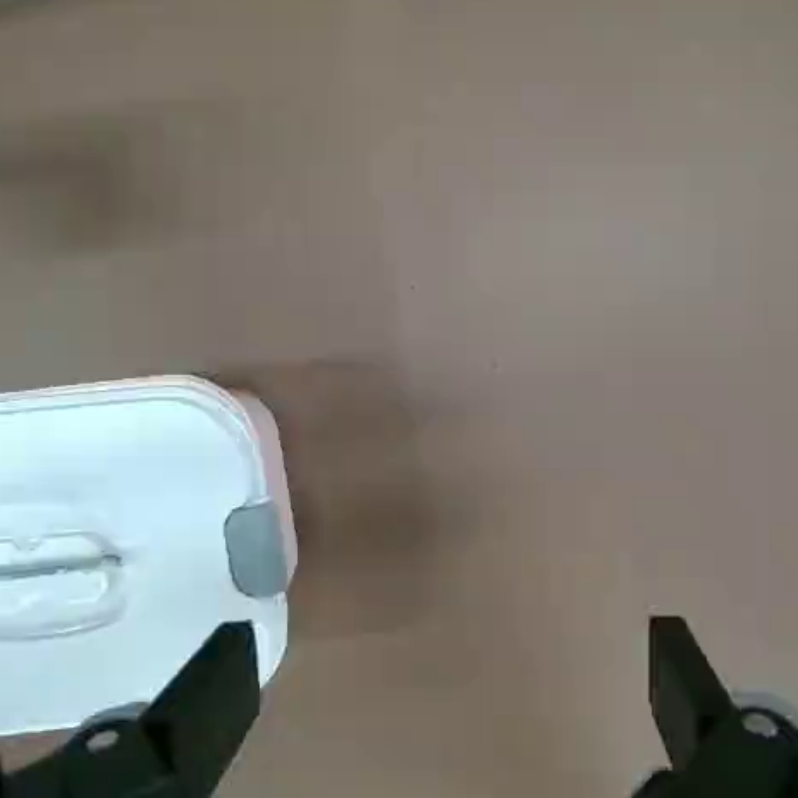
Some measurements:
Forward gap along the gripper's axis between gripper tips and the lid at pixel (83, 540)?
Estimated 11.6 in.
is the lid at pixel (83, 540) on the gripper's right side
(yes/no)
no
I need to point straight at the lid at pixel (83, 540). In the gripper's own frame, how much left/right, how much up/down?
The gripper should go 11.0 in to the left and 3.4 in down.
